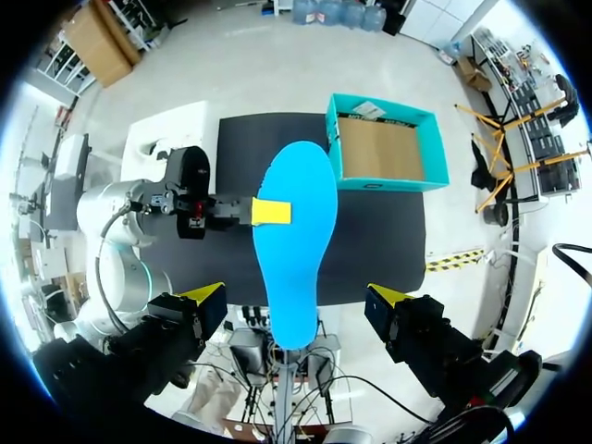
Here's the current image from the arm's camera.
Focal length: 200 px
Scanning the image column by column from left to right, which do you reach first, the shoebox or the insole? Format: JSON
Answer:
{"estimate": "the insole"}
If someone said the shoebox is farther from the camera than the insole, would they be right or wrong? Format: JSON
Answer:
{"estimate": "right"}
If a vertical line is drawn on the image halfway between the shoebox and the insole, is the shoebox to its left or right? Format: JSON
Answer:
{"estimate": "right"}
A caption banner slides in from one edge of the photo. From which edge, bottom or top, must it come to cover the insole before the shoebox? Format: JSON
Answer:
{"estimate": "bottom"}
